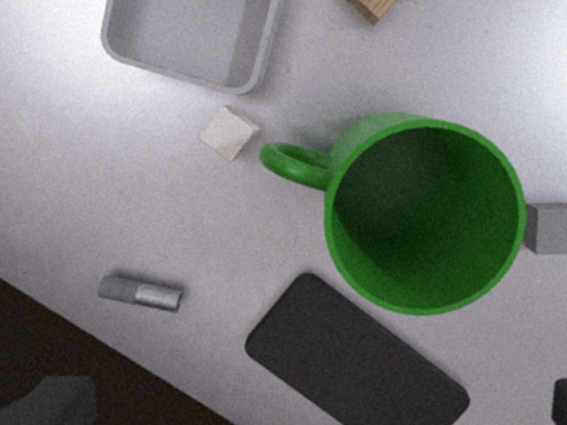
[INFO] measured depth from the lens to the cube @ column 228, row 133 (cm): 29
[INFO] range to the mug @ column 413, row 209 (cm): 31
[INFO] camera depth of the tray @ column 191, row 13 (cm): 29
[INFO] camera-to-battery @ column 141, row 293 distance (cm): 33
